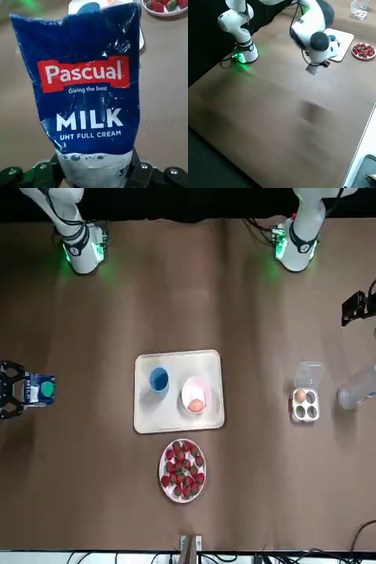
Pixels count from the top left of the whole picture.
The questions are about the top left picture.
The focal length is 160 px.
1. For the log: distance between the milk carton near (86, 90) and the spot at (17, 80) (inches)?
It's about 23.5 in.
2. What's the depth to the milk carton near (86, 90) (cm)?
It's roughly 9.0 cm from the lens.
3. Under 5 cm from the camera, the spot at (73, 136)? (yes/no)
No
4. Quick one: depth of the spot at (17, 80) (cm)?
61.1 cm from the camera.
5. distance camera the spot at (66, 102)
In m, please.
0.092 m, roughly.
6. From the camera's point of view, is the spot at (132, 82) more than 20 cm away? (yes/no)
No
